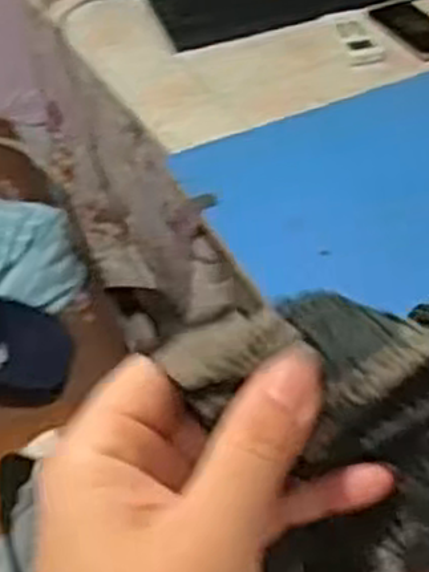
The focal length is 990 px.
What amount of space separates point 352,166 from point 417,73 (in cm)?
21.8

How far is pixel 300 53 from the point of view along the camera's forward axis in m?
1.425

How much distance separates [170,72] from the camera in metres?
1.447

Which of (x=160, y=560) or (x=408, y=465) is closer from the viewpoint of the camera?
(x=160, y=560)

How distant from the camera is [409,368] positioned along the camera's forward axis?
265 millimetres

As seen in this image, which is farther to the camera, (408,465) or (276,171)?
(276,171)

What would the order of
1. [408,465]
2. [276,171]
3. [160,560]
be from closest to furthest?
[160,560] < [408,465] < [276,171]

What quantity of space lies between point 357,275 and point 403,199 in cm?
16.2

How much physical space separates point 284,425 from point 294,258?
851 mm

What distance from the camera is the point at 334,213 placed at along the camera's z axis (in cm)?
117.0

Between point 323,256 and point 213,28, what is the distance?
57.6 centimetres

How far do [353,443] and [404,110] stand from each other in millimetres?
1106

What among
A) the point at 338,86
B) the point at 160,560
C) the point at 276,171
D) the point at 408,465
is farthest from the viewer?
the point at 338,86

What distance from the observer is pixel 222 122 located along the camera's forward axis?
1327mm

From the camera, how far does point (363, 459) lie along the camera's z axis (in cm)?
26.8

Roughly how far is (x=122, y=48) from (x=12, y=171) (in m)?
0.580

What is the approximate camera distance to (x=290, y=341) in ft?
0.879

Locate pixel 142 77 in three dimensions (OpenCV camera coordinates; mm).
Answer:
(-103, -303, 1440)

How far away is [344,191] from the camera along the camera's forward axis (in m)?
1.205

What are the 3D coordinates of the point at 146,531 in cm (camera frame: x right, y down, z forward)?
(-1.6, 5.7, 23.2)

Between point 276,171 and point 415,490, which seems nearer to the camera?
point 415,490

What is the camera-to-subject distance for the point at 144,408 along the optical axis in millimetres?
263

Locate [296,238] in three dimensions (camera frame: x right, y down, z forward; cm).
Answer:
(9.5, -5.5, 112.8)
